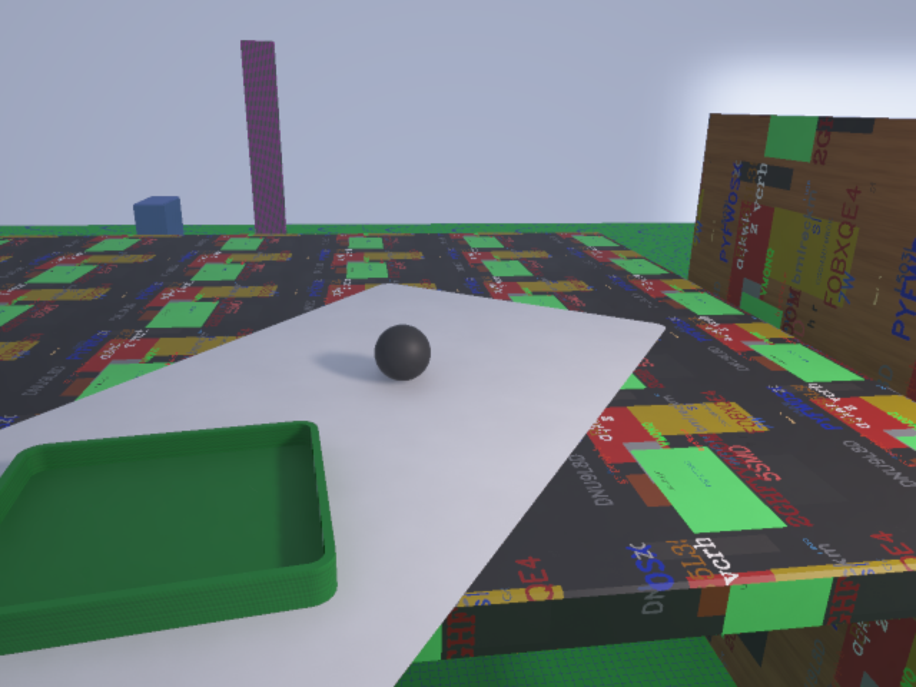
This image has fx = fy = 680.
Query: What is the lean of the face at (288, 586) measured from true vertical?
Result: around 0 deg
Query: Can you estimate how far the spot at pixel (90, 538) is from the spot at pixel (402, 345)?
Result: around 22.1 centimeters
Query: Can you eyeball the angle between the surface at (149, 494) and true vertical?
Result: around 90 deg
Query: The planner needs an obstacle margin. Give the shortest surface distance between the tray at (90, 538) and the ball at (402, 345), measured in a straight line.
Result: around 9.5 centimeters
